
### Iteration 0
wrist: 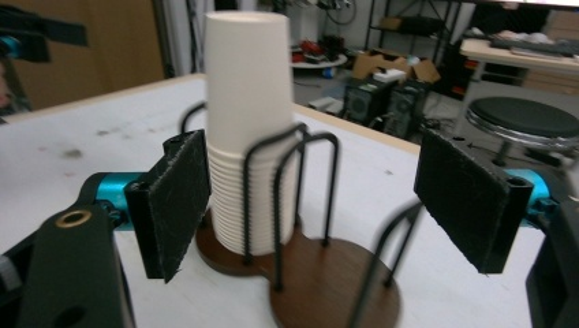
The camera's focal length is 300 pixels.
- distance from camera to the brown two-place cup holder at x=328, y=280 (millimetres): 246
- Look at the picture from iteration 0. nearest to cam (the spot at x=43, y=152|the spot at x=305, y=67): spot at x=43, y=152
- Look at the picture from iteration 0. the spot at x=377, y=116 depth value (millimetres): 1788

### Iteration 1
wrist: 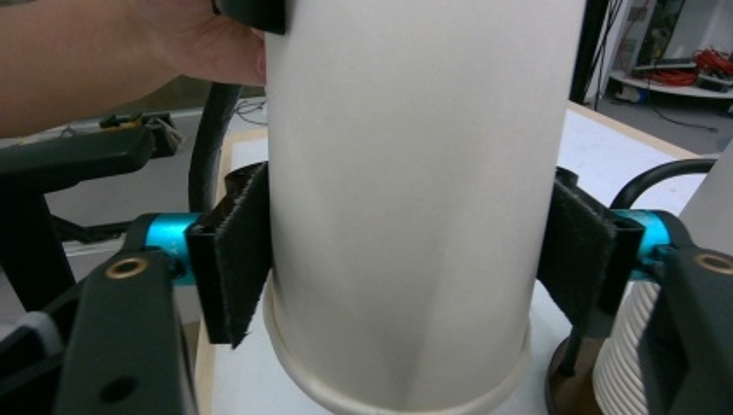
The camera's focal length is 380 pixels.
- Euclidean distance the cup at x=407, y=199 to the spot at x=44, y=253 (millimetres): 460
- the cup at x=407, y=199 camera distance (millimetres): 69
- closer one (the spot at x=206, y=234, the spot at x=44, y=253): spot at x=206, y=234
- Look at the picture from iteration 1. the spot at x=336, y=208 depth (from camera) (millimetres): 73
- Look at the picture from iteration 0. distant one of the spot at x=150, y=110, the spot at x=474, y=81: spot at x=474, y=81

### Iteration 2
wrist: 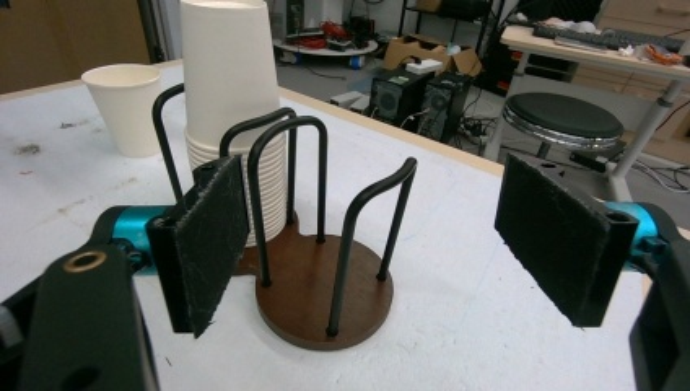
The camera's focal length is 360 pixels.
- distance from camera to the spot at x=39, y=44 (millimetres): 1520
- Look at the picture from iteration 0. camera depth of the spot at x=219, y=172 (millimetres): 233
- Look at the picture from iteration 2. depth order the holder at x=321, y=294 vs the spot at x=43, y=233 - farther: spot at x=43, y=233
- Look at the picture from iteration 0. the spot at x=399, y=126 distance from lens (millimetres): 1776
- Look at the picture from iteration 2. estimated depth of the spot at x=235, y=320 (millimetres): 256
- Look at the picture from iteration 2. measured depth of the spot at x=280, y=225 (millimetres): 315
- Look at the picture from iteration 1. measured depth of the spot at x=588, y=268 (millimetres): 81
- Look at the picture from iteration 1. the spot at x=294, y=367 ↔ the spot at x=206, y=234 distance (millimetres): 43
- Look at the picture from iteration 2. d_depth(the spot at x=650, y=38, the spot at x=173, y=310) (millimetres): 1196
